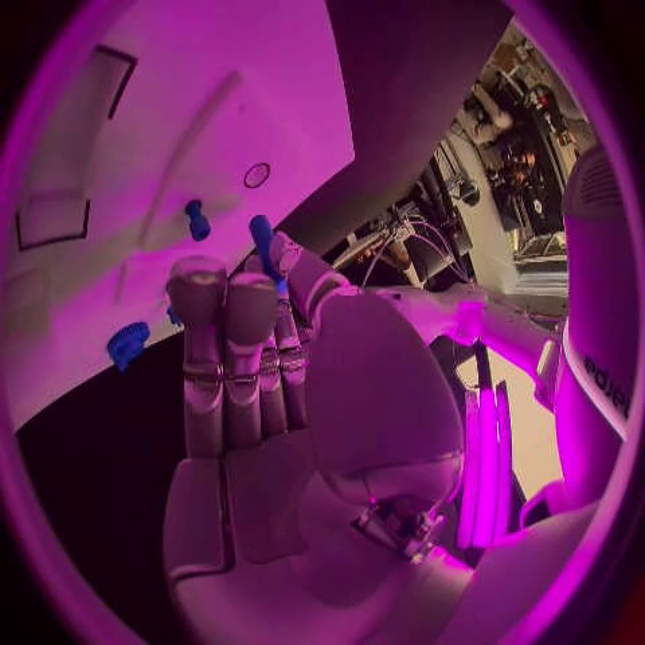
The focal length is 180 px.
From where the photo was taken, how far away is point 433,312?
337mm

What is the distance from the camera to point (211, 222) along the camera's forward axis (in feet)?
0.420

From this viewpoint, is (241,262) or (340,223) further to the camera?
(340,223)

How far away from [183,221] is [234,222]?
0.187 ft

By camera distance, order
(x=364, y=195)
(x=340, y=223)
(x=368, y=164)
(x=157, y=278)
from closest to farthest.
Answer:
1. (x=157, y=278)
2. (x=368, y=164)
3. (x=364, y=195)
4. (x=340, y=223)

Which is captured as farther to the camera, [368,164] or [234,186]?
[368,164]

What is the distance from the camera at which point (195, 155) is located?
0.070m

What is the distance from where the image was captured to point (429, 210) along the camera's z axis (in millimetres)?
477

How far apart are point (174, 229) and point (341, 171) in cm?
19.2

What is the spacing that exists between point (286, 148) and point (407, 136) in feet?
0.635

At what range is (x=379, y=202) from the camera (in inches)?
16.70

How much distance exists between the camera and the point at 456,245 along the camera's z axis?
0.464 meters

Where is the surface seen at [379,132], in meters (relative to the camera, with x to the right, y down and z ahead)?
(0.070, -0.172, 0.155)

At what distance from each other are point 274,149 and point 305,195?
95mm

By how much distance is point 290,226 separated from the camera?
256mm

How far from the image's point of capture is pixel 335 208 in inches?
11.91

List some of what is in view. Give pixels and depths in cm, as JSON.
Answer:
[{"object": "standing blue peg", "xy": [199, 219], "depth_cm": 9.7}]

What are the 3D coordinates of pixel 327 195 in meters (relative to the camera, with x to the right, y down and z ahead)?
(0.013, -0.145, 0.235)
